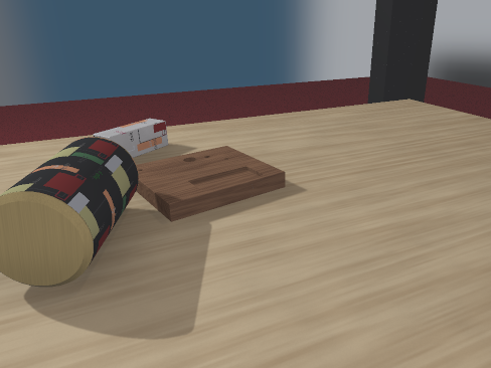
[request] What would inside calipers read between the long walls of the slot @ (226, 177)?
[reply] 3.1 cm
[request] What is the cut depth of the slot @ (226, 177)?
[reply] 0.4 cm
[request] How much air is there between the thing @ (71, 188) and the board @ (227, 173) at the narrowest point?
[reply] 1.1 cm
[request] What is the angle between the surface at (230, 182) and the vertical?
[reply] 84°
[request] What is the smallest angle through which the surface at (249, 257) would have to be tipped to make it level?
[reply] 0°
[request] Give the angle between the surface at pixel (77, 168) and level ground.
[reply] 24°
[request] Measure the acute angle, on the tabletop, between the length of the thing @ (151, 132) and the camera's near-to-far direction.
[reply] 35°
